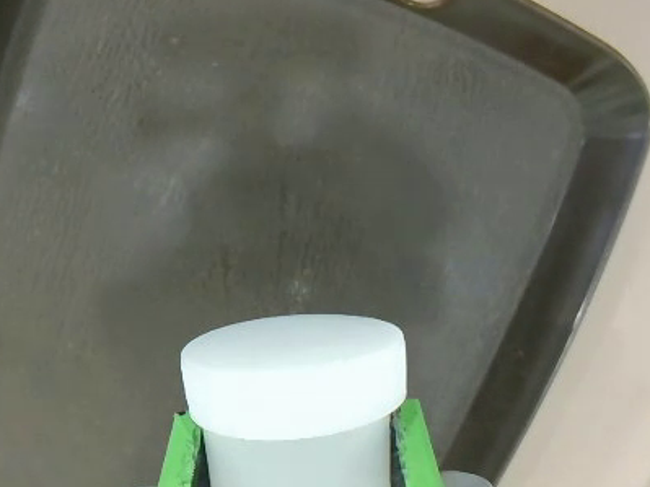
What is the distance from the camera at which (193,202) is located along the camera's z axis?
240 millimetres

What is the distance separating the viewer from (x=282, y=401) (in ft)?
0.39

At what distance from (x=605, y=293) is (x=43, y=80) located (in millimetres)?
272

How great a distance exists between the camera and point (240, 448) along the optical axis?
12.1 cm

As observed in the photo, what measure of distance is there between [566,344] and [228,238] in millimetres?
150

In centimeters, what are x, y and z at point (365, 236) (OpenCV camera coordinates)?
(1.7, -0.3, 24.7)

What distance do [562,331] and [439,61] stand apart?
12.6 cm

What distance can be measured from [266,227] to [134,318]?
0.07 meters

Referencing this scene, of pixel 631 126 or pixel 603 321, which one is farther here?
pixel 603 321

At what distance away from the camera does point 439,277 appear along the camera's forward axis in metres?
0.25

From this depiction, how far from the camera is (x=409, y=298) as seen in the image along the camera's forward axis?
25.3cm

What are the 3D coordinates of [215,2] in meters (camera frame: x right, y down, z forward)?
(-0.043, -0.100, 0.227)

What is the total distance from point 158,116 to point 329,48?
75mm

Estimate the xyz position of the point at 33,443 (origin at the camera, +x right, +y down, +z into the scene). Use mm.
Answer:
(-142, 95, 252)

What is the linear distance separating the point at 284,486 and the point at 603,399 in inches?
8.55

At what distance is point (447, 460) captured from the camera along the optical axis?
0.879ft

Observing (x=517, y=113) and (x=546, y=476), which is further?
(x=546, y=476)

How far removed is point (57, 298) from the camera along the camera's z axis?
0.24 m

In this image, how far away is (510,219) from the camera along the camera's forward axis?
251 mm

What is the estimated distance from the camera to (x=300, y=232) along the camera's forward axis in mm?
245
